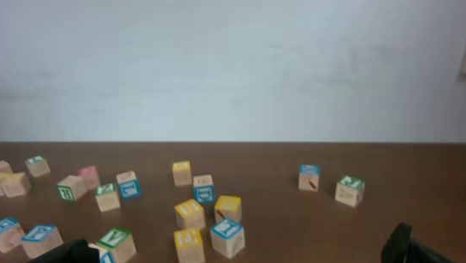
- Test: the block at (227, 231) width greater than 9 centimetres? Answer in JSON.
- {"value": false}
- the depth at the block at (227, 231), in cm? Answer in JSON.
- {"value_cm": 33.2}
- Tell me how far it is between the block at (227, 231) and the cube at (43, 239). I need it in cm. Answer in JSON.
- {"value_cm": 23.0}
